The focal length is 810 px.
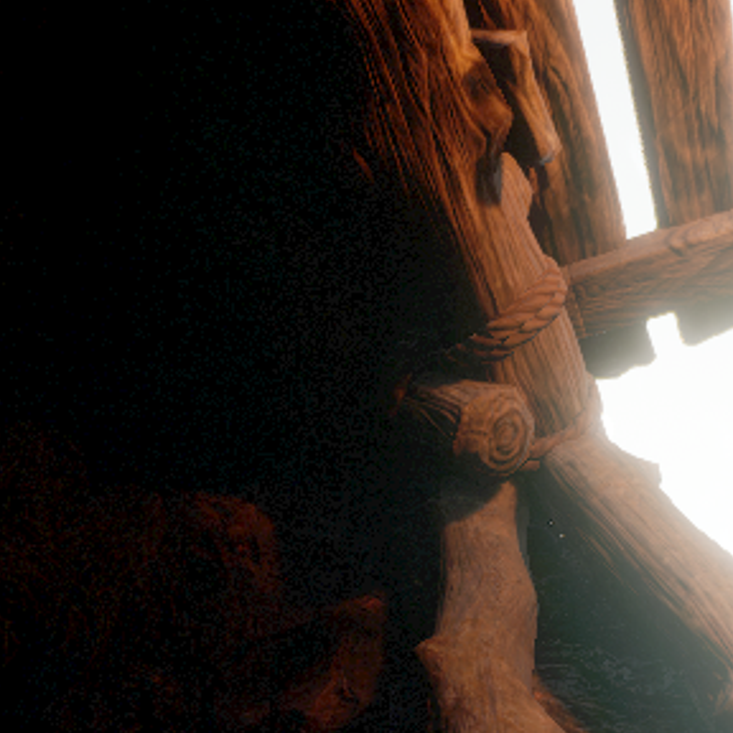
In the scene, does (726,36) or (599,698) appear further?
(726,36)

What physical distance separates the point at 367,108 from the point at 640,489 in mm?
1450

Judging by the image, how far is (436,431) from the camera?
9.04 feet

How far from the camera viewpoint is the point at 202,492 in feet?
11.2

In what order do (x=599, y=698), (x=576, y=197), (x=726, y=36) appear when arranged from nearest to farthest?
(x=599, y=698) → (x=726, y=36) → (x=576, y=197)

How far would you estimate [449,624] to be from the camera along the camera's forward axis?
254 cm

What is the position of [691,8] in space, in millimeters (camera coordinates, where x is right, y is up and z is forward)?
(1019, 1080, 2671)

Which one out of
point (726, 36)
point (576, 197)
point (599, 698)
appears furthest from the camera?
point (576, 197)

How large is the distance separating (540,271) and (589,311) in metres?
0.45

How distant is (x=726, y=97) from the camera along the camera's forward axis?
110 inches

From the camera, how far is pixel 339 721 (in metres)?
2.69

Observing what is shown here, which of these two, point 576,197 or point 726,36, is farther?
point 576,197

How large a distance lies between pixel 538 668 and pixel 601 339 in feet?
4.55

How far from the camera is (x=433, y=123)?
2.43 m

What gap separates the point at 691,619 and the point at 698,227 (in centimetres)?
150

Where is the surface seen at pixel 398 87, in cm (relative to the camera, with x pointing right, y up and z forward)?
(10, 73, 239)

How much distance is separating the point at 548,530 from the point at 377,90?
175cm

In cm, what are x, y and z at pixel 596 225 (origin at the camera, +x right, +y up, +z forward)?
(86, 50, 307)

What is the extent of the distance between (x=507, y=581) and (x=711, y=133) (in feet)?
5.50

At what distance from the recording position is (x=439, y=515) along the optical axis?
116 inches

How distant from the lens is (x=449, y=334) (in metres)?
2.85

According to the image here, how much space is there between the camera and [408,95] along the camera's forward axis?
241 centimetres
